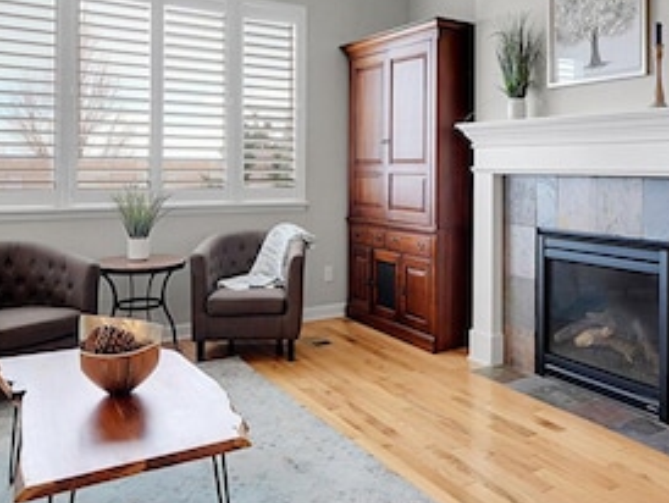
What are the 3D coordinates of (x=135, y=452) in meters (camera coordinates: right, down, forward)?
(-0.53, 0.54, 2.08)

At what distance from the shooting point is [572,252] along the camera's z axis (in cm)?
378

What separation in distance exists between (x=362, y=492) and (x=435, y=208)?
227 centimetres

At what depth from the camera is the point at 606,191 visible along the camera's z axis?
11.4 feet

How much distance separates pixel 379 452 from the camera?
3169 mm

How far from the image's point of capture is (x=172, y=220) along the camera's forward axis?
16.8 feet

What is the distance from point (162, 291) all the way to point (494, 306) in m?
2.19

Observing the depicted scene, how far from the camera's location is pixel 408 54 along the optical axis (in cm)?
476

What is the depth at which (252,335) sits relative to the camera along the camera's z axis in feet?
14.9

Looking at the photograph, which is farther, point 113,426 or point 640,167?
point 640,167

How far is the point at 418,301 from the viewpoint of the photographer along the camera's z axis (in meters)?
4.86

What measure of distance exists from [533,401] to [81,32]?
12.1 feet

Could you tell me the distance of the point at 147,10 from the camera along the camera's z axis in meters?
4.86

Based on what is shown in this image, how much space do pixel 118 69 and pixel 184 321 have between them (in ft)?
6.00

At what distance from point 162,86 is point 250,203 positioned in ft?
3.54

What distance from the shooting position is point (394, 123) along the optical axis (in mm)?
4993

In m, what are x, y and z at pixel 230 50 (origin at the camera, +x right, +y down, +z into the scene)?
(-0.77, -1.55, 5.19)

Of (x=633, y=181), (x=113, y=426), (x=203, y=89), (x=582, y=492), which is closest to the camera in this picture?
(x=113, y=426)

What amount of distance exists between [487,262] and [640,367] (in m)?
1.14

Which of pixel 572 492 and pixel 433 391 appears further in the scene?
pixel 433 391

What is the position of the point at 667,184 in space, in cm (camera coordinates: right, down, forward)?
(162, -33, 315)

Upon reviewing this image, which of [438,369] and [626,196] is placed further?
[438,369]

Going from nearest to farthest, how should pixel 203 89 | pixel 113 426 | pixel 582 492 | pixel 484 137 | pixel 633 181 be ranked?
1. pixel 113 426
2. pixel 582 492
3. pixel 633 181
4. pixel 484 137
5. pixel 203 89
